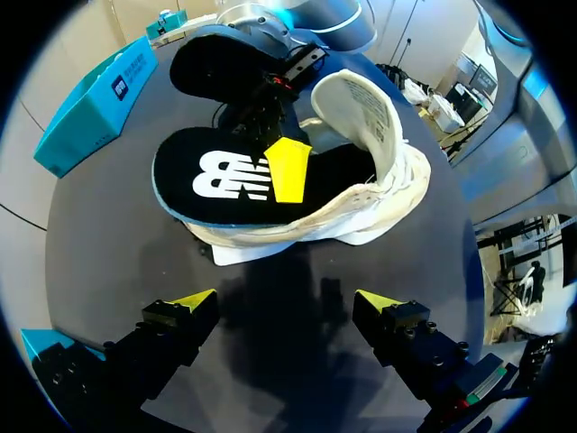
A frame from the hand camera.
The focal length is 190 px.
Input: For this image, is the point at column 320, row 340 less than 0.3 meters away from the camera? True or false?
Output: true
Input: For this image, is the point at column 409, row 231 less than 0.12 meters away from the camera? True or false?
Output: false
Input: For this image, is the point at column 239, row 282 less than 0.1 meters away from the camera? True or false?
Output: false
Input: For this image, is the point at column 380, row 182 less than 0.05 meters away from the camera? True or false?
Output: false
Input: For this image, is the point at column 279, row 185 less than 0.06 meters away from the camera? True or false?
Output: false
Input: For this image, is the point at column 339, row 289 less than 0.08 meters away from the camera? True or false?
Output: false
